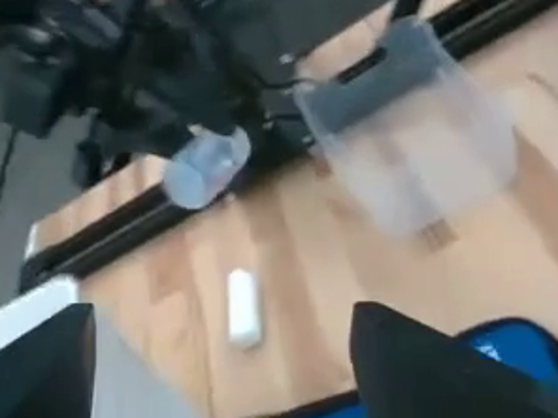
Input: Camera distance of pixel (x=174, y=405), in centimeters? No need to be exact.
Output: 42 centimeters
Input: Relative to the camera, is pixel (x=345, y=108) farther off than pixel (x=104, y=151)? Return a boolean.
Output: true
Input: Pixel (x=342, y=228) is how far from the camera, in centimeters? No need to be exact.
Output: 61 centimeters
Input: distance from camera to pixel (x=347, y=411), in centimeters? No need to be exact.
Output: 42 centimeters
